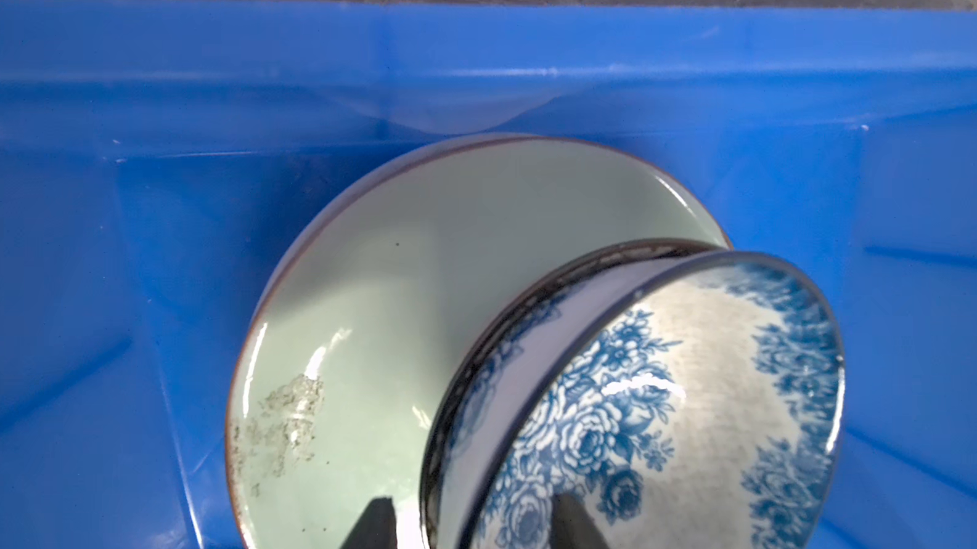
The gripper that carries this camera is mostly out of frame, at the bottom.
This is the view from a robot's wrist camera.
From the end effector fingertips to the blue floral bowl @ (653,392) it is 8.0 cm.
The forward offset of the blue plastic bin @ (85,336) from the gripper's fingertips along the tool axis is 4.6 cm.
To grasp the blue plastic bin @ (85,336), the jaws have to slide left.
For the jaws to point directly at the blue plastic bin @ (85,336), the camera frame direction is up.
